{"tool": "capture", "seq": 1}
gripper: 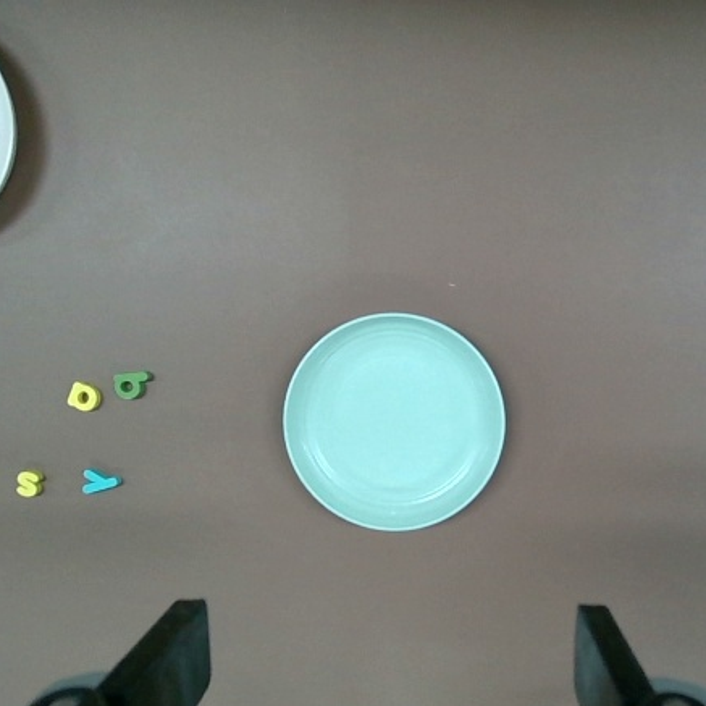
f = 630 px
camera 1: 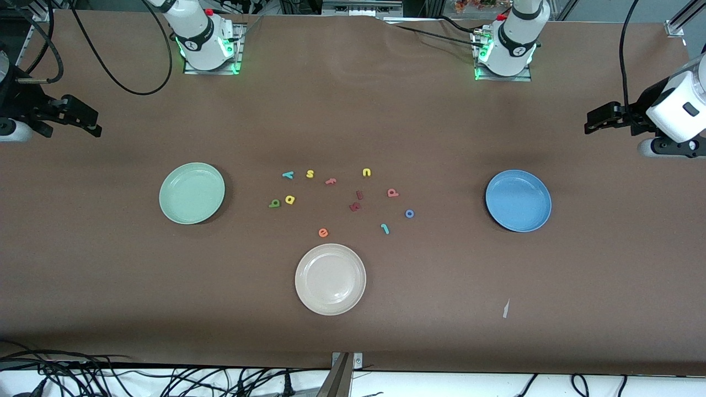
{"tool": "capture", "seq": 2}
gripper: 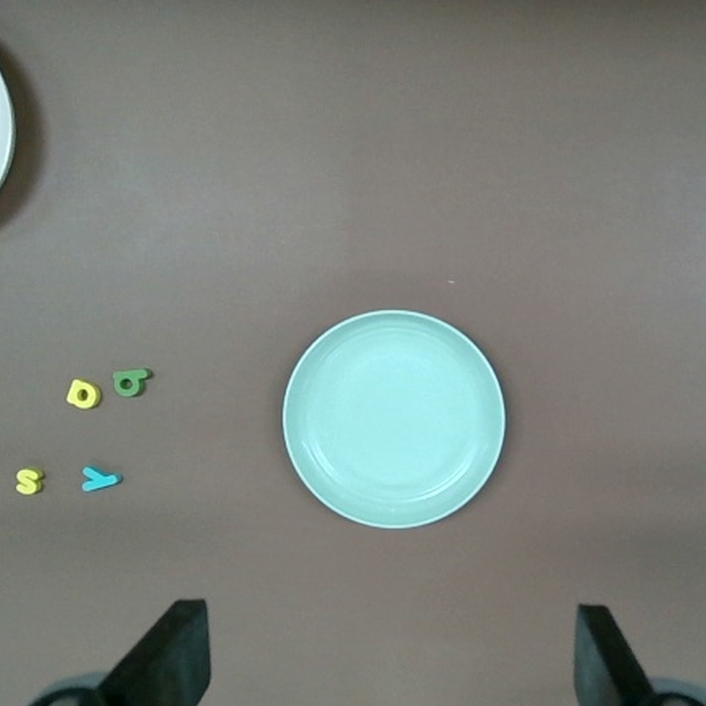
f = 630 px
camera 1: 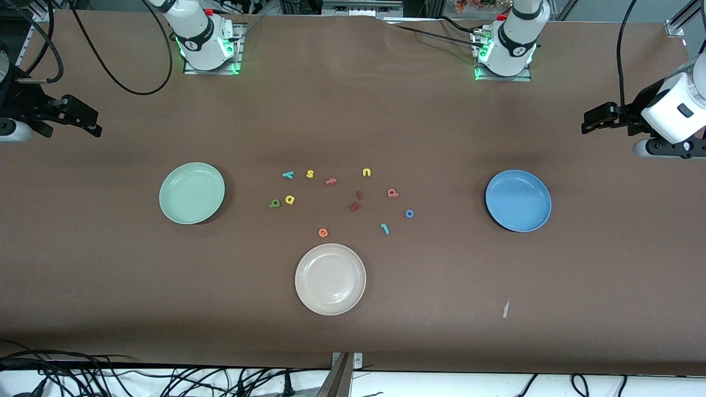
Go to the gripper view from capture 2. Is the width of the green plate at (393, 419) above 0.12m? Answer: Yes
